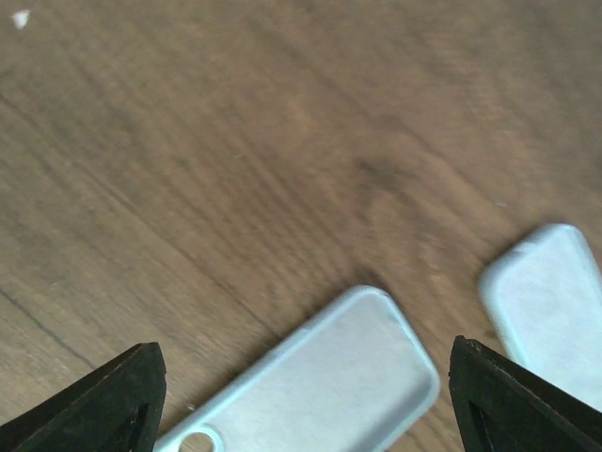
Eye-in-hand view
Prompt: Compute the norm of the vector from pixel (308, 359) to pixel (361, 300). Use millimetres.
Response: 41 mm

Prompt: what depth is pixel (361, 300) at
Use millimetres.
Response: 200 mm or so.

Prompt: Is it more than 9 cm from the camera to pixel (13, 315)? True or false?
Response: True.

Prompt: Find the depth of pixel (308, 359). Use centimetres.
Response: Somewhere near 19.1 cm.

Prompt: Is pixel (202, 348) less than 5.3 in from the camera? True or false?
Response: False.

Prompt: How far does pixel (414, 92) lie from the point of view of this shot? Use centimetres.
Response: Maybe 21.3 cm.

